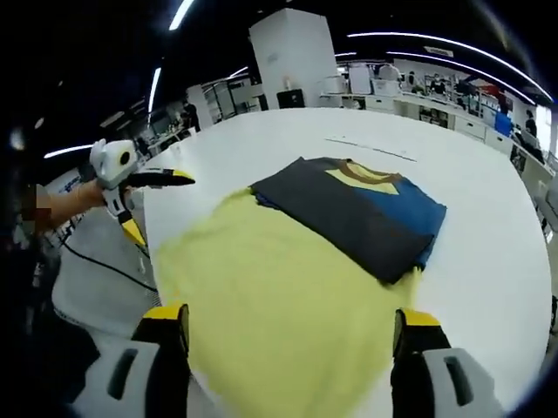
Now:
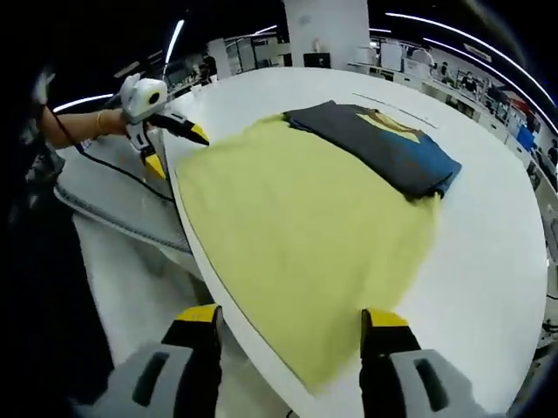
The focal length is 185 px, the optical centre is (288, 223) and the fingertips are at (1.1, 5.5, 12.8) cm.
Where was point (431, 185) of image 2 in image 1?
[408, 261]
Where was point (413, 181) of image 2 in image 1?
[388, 260]
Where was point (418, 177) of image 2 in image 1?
[393, 251]
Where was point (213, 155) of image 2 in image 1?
[187, 242]
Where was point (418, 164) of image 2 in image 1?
[394, 228]
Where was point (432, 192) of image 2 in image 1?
[410, 267]
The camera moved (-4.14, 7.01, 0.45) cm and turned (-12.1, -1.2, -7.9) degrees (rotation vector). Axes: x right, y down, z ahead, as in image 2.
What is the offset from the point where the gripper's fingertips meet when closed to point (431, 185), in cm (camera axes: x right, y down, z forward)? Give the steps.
Match in image 1: (408, 261)
Lens distortion: too large to triangulate
Depth ≈ 18.0 cm
Right of the camera ≈ 18.2 cm
Down from the camera ≈ -4.9 cm
From the fingertips = (right, down, depth) − fingertips = (18.2, -4.9, 18.0) − (1.1, 5.5, 12.8) = (17.1, -10.4, 5.2) cm
Between the fingers? no
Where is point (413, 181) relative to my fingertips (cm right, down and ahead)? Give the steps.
Match in image 1: (388, 260)
Lens distortion: too large to triangulate
Depth ≈ 19.1 cm
Right of the camera ≈ 15.9 cm
Down from the camera ≈ -5.3 cm
From the fingertips = (right, down, depth) − fingertips = (15.9, -5.3, 19.1) − (1.1, 5.5, 12.8) = (14.8, -10.8, 6.3) cm
Between the fingers? no
